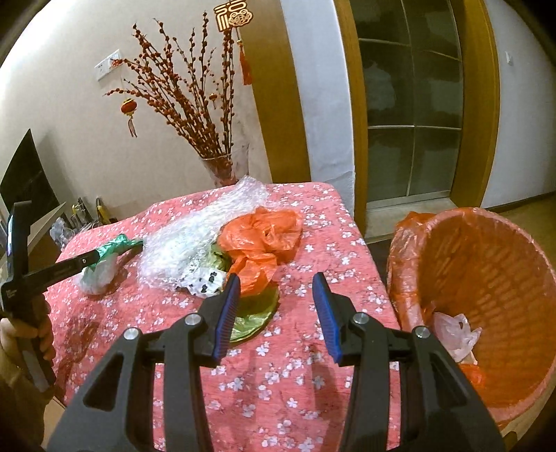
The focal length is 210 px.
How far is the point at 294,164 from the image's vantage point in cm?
83.8

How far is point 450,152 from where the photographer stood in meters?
1.050

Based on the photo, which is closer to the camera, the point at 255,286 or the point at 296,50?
the point at 255,286

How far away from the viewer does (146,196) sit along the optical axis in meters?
0.935

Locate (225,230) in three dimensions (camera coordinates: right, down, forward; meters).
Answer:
(-0.056, 0.004, 0.230)

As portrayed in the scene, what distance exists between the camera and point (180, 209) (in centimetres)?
34.9

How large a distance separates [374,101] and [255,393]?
1.245 meters

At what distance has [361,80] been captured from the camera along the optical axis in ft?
2.004

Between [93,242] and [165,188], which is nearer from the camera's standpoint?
[93,242]

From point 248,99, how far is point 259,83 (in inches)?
2.83

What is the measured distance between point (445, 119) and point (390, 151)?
0.503 meters

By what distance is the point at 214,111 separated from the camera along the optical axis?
683mm

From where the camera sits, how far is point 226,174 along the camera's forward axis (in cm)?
52.8

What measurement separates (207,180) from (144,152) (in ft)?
1.114

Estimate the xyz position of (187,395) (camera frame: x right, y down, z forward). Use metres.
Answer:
(-0.024, 0.045, 0.040)

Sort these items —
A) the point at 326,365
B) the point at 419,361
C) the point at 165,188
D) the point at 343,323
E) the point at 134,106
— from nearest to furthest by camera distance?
the point at 419,361 < the point at 343,323 < the point at 326,365 < the point at 134,106 < the point at 165,188

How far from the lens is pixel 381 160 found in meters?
1.131

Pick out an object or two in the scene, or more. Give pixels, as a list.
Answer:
- orange basket [486, 277]
